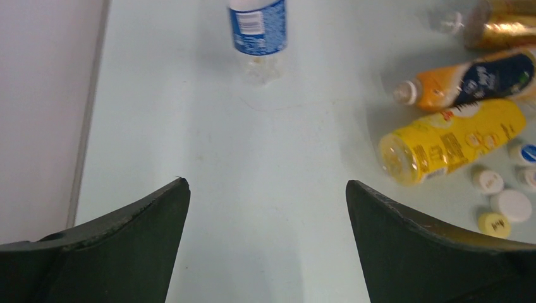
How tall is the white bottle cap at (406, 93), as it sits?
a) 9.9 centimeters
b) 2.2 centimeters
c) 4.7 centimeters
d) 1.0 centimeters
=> c) 4.7 centimeters
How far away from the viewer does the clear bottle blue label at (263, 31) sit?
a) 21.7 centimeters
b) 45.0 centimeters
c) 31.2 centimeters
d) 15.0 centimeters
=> c) 31.2 centimeters
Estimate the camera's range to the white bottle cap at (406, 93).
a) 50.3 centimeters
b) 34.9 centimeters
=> b) 34.9 centimeters
